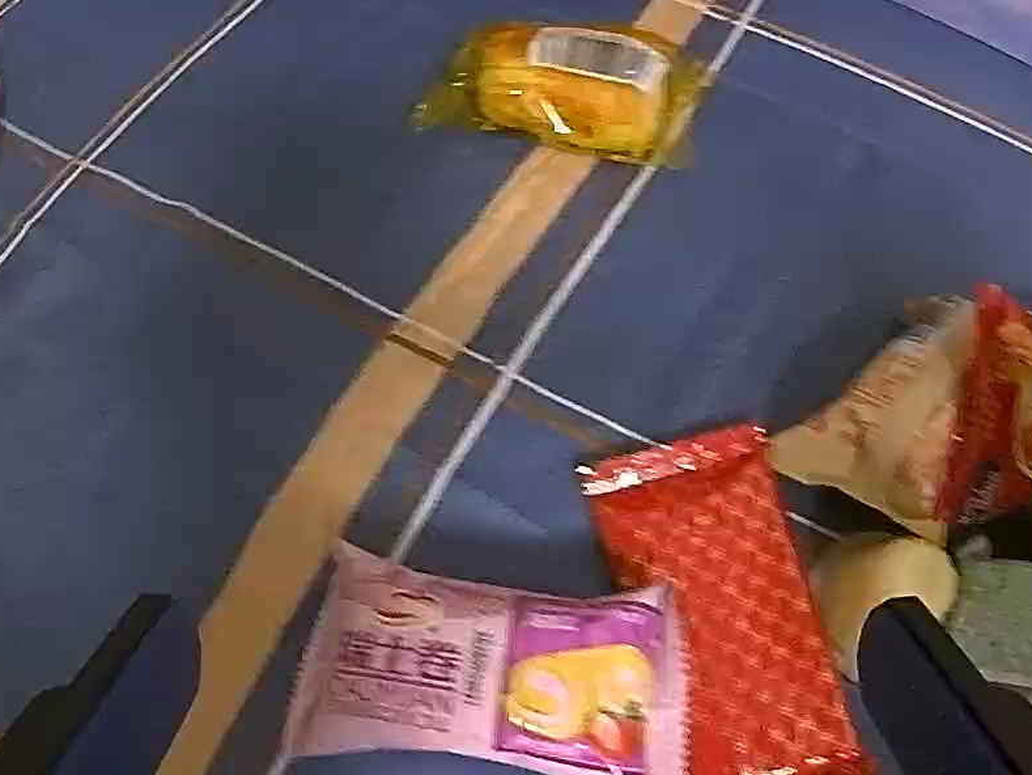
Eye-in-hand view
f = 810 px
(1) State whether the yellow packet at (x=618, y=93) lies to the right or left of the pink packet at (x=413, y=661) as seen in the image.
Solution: right
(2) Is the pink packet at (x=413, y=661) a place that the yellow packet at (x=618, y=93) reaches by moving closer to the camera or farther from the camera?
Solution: closer
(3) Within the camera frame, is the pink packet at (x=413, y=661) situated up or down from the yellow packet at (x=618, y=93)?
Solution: down
